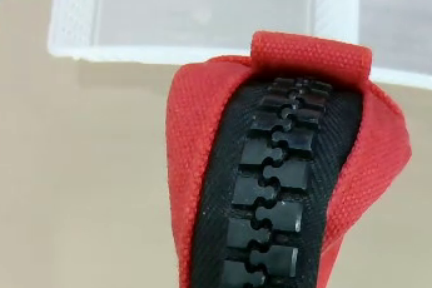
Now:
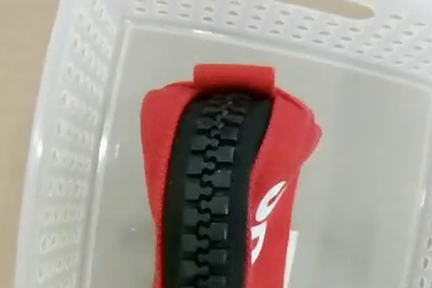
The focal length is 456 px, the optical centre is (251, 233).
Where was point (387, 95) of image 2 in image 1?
out of view
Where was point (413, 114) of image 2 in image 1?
out of view
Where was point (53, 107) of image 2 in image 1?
out of view
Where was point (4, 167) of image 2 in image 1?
out of view
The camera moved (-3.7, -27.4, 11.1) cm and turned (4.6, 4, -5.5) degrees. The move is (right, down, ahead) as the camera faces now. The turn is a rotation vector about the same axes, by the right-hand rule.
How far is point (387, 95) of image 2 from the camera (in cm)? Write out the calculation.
Same point in image 1: out of view, so can't triangulate
Estimated depth ≈ 25.1 cm
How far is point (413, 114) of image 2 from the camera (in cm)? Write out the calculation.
Same point in image 1: out of view, so can't triangulate
Estimated depth ≈ 25.5 cm
